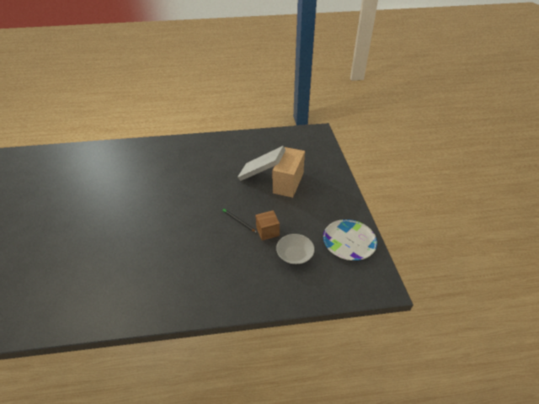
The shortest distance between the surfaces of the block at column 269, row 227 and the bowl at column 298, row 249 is 2.7 centimeters.
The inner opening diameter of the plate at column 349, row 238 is 13.1 centimeters.
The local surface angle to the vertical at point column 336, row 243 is 90°.
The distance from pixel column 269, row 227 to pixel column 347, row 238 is 20.6 centimeters.
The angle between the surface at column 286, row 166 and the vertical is 90°.
